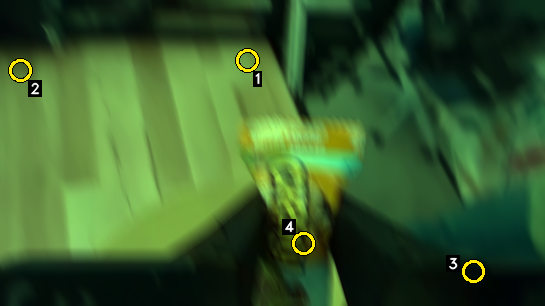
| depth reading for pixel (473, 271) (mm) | 38 |
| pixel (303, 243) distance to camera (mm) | 89 |
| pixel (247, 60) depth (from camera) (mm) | 459 |
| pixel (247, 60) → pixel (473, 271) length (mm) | 461 |
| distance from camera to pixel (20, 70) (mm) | 321 |
